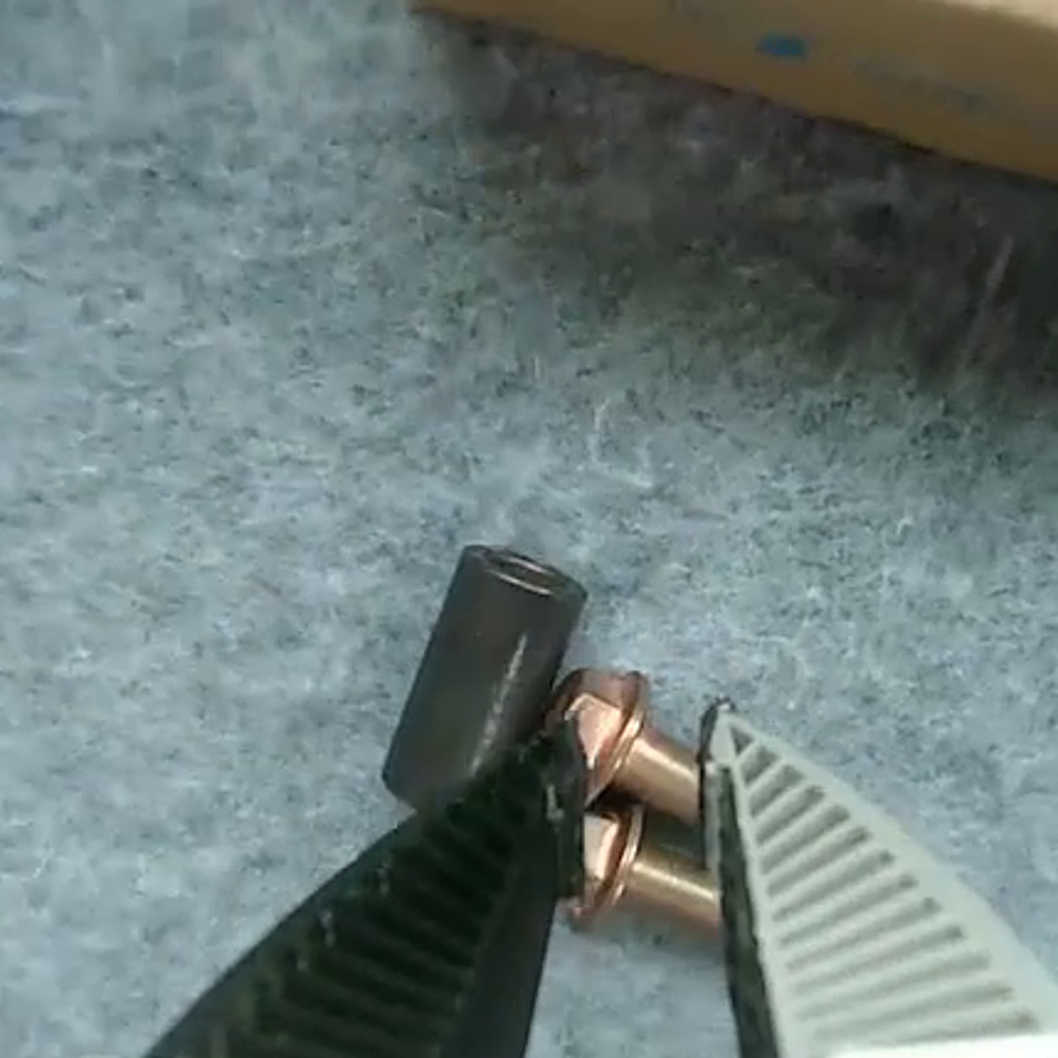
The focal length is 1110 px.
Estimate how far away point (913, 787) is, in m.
0.17
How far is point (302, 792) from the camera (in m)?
0.16
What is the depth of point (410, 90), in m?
0.15
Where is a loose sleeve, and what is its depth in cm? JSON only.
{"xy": [484, 674], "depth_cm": 14.5}
